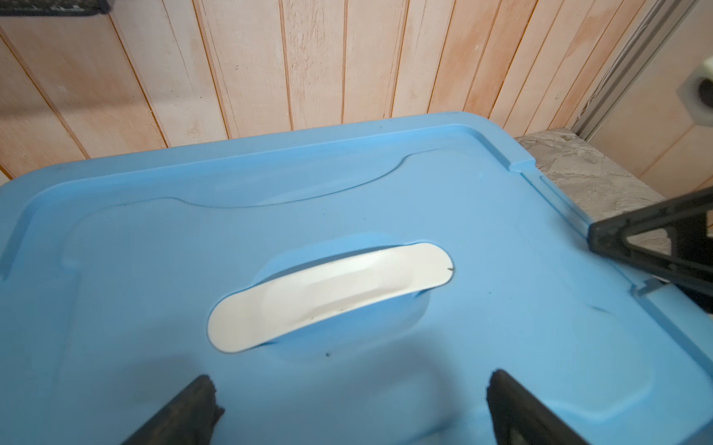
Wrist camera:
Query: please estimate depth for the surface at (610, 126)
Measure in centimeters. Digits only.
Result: 59.6
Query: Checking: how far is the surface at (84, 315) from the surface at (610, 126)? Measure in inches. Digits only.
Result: 32.7
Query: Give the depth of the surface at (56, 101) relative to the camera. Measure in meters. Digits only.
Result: 0.246
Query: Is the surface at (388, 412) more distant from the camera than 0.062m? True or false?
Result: true
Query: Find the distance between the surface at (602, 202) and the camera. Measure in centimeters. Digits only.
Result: 47.2
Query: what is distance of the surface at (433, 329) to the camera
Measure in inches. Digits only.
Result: 4.8
